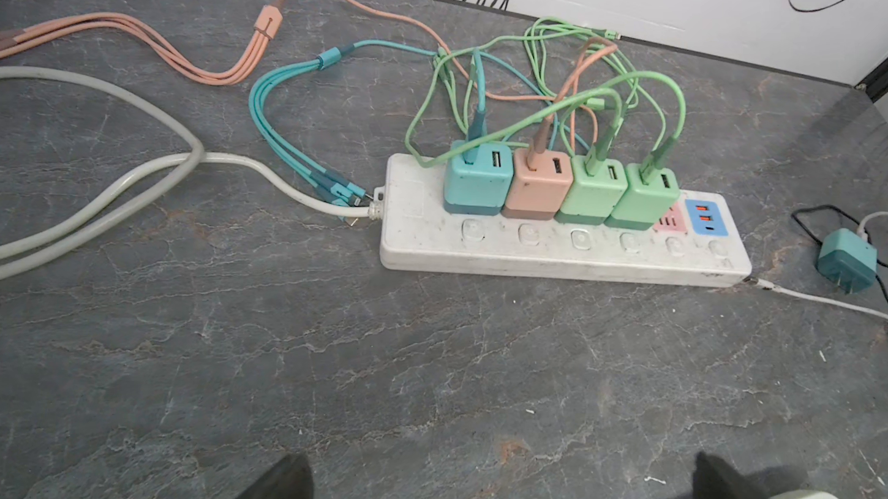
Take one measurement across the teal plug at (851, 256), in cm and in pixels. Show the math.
Real size ~ 4.7 cm
Opposite edges: (834, 281), (863, 240)
Size in pixels = sqrt((863 - 834)**2 + (281 - 240)**2) = 50 px
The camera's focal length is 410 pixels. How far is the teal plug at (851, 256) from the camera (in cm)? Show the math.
Distance from the camera = focal length * real size / size in pixels = 410 * 4.7 / 50 = 38.5 cm
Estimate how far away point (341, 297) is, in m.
0.273
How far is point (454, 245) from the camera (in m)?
0.279
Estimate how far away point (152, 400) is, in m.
0.219
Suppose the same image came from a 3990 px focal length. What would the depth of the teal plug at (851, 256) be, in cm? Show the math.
Distance from the camera = focal length * real size / size in pixels = 3990 * 4.7 / 50 = 375.1 cm
